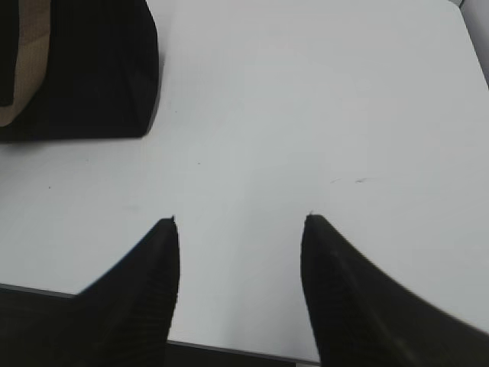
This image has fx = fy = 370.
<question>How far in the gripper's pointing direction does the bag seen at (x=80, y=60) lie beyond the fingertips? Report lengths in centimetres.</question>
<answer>25.8 centimetres.</answer>
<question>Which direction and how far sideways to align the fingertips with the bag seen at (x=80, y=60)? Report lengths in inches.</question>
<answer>5.6 inches to the left.</answer>
